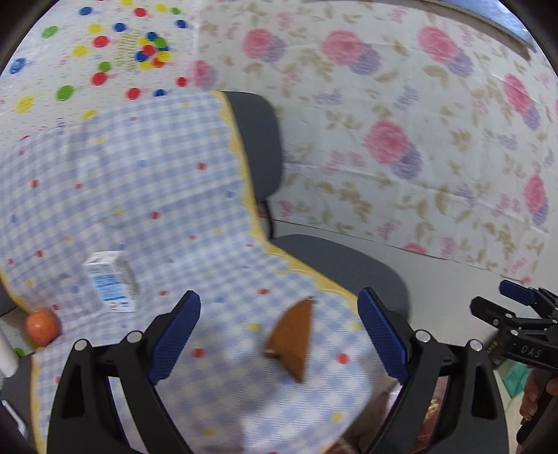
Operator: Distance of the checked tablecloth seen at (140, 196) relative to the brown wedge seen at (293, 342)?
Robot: 34.2 cm.
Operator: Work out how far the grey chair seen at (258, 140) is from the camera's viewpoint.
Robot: 45.0 cm.
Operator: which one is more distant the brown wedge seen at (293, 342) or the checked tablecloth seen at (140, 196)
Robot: The checked tablecloth.
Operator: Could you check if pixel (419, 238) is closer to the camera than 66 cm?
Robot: Yes.
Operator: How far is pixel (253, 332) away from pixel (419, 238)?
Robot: 49.9 cm.
